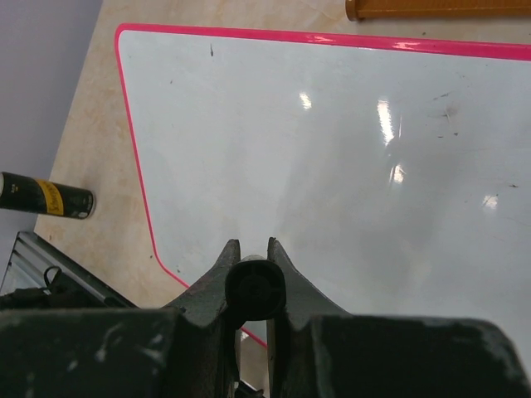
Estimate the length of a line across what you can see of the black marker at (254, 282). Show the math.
Real size: about 1.5 cm
Edges: (253, 260), (257, 320)
Apparent size = sqrt((257 - 253)^2 + (320 - 260)^2) = 60 px
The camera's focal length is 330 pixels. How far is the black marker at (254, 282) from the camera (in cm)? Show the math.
Distance from the camera = focal length * real size / apparent size = 330 * 1.5 / 60 = 8.2 cm
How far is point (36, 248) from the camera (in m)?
0.674
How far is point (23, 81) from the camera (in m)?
0.668
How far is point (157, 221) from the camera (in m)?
0.384
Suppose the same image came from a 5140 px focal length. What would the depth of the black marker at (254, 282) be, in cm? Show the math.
Distance from the camera = focal length * real size / apparent size = 5140 * 1.5 / 60 = 128.5 cm
